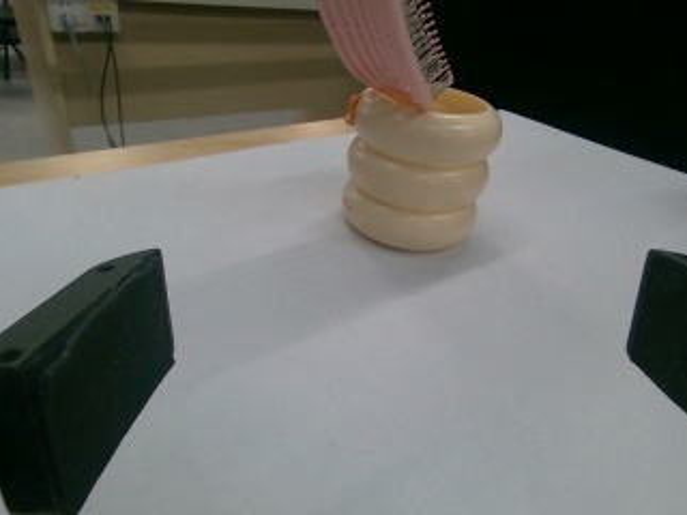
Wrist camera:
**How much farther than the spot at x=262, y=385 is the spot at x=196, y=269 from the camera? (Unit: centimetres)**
7 centimeters

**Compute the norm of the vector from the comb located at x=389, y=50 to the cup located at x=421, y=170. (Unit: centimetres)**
8 centimeters

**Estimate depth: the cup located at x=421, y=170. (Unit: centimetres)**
30 centimeters

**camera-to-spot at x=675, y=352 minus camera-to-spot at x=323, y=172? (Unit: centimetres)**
-36 centimeters

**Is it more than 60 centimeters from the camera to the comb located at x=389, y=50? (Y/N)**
N

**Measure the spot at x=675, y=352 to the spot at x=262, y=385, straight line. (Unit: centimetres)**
18 centimeters

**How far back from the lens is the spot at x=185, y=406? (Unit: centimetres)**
21 centimeters

